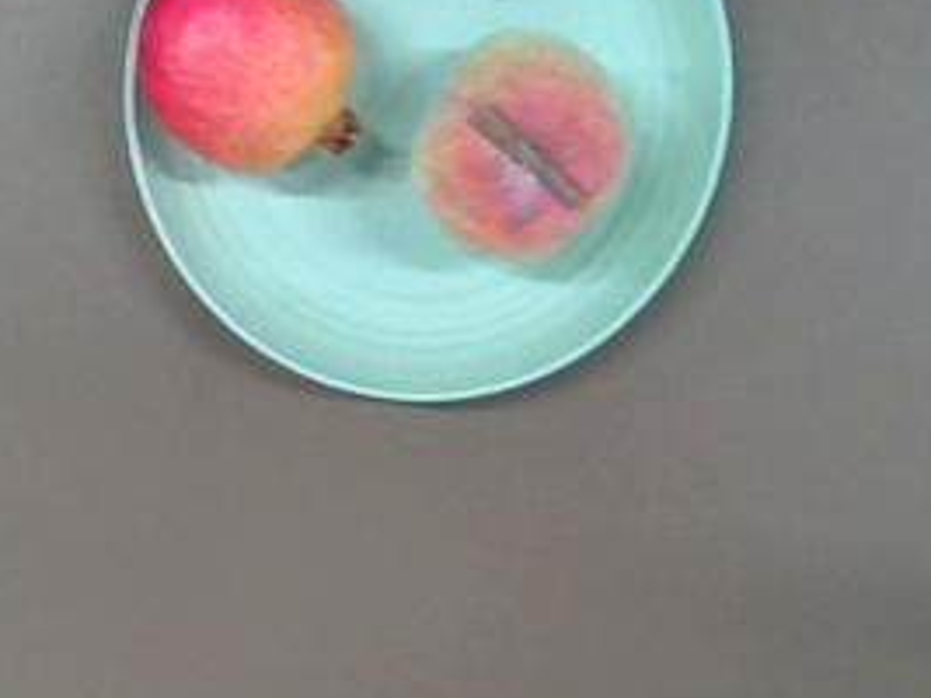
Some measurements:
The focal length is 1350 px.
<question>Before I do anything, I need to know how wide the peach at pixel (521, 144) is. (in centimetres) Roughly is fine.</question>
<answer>7</answer>
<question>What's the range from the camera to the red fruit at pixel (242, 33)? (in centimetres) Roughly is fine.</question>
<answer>46</answer>
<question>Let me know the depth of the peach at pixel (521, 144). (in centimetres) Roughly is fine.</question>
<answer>46</answer>
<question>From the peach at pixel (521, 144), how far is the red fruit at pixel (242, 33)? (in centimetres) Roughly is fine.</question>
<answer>10</answer>
